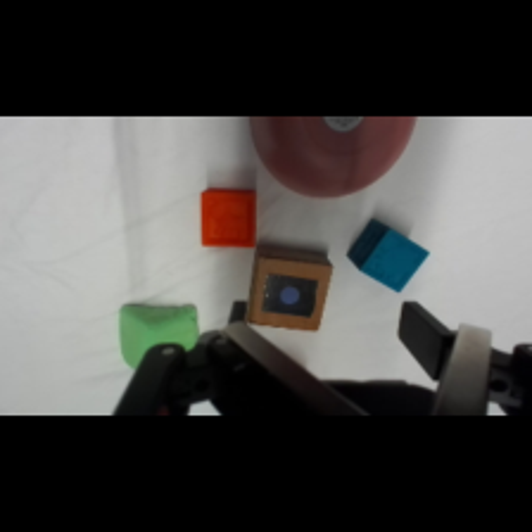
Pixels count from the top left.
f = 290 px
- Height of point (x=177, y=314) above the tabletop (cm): 1.9
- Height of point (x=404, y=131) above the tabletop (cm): 3.8
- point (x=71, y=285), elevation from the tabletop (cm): 0.0
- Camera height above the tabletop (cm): 34.5
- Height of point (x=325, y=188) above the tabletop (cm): 3.2
